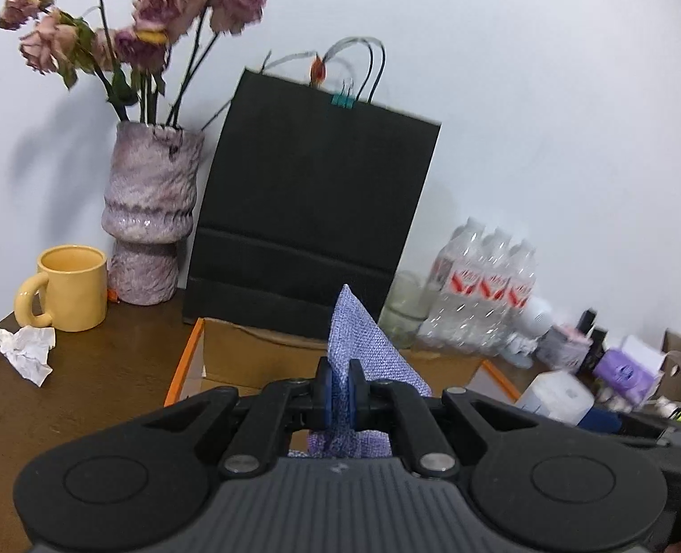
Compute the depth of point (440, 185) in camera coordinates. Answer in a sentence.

I'd estimate 520 millimetres.

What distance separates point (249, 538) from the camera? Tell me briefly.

Roughly 38 millimetres.

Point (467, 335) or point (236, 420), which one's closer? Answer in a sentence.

The nearer one is point (236, 420).

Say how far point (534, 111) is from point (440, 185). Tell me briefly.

250 millimetres

